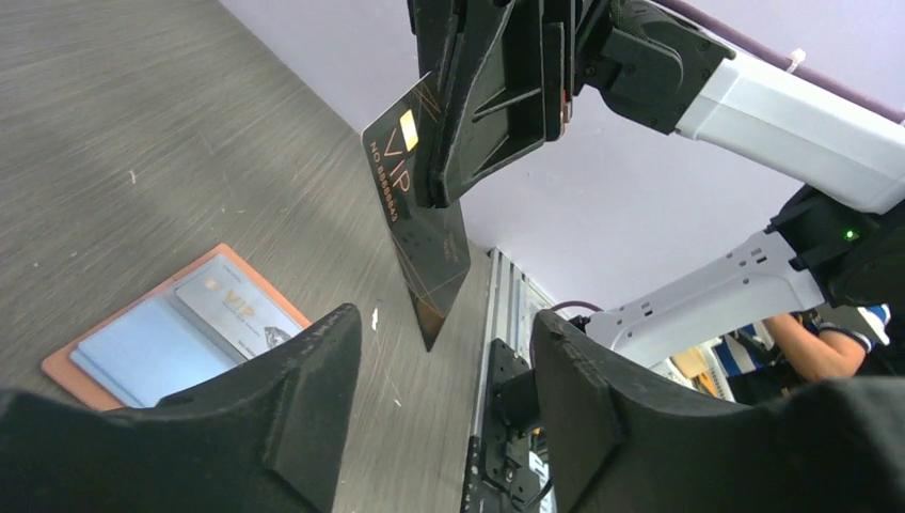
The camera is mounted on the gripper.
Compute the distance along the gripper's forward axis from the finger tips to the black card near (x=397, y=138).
0.03 meters.

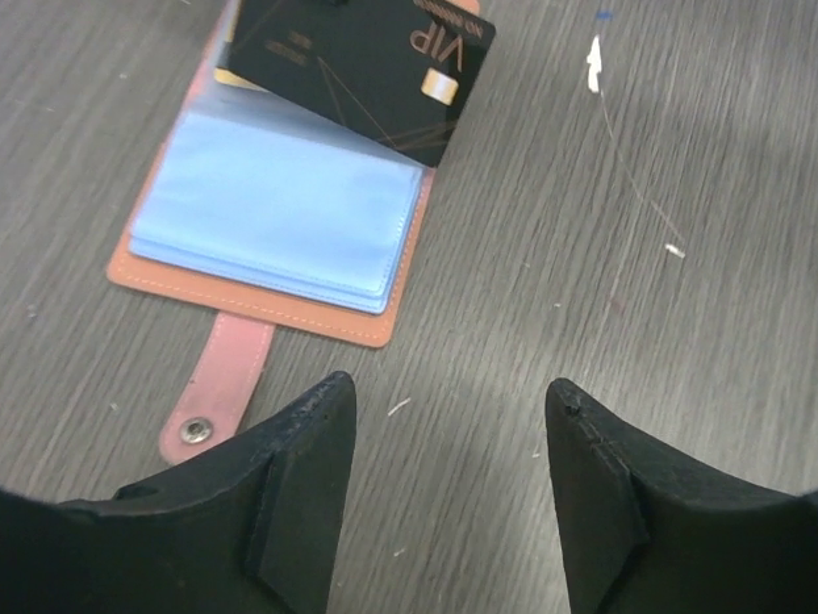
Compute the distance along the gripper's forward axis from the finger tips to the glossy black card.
0.11 meters.

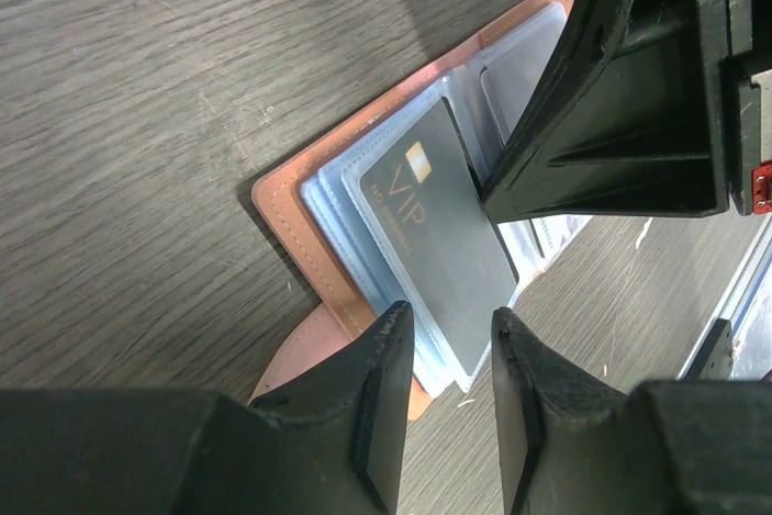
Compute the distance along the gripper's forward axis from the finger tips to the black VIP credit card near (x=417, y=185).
0.03 meters.

